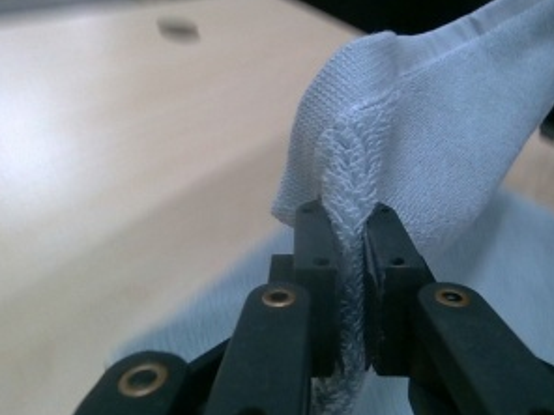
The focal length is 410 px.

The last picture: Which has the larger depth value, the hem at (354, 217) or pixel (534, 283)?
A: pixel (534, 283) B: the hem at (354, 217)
A

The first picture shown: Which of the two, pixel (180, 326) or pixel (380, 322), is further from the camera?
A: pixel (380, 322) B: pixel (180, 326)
B

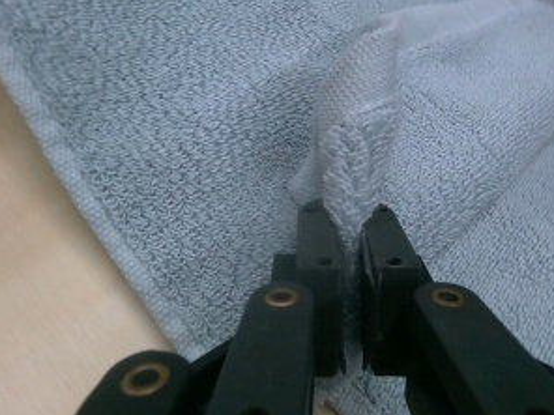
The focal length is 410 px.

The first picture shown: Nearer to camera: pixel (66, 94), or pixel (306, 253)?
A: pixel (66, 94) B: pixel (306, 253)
B

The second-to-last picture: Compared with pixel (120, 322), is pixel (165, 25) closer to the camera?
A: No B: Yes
A

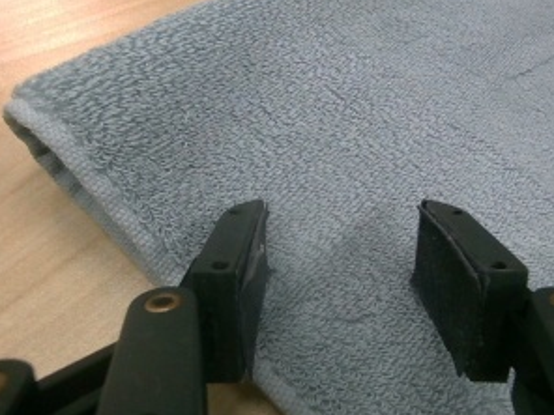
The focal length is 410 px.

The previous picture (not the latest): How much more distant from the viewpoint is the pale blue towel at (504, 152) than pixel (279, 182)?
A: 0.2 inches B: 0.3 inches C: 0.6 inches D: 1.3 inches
D

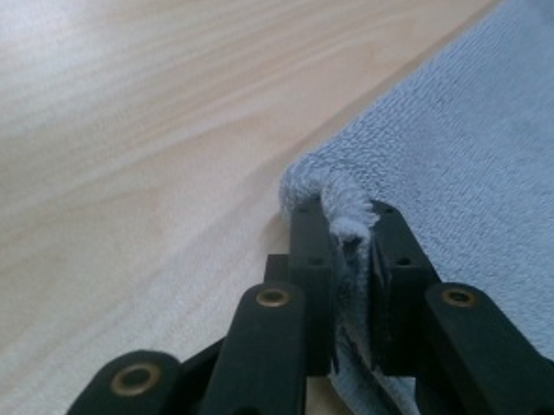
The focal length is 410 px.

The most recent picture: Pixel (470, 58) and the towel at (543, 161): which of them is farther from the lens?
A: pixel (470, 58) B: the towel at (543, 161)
A

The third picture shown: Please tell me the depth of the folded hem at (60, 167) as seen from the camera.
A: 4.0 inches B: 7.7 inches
A

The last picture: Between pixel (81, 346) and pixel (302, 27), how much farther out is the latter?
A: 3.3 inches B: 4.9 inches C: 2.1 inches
A

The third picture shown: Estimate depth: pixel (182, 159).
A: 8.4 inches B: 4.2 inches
B

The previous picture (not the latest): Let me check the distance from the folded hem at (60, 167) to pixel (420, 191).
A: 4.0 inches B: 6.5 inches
A

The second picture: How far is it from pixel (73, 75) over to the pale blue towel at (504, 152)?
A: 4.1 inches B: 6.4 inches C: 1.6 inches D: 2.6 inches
B

